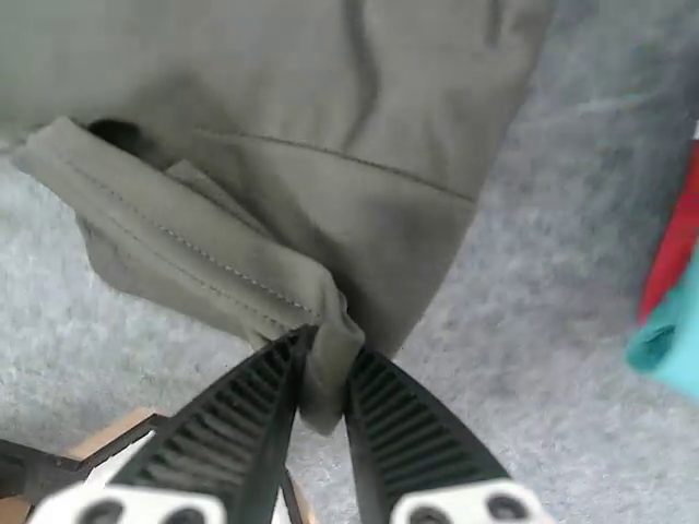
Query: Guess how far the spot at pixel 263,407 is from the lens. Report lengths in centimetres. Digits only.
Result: 10.0
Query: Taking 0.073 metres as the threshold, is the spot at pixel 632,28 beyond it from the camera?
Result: yep
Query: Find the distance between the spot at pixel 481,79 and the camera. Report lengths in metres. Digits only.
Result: 0.159
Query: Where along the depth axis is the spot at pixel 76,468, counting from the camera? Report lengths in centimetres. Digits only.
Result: 26.0
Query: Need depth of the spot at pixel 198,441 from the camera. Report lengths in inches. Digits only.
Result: 3.5
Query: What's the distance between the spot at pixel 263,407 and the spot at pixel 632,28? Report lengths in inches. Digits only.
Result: 6.5
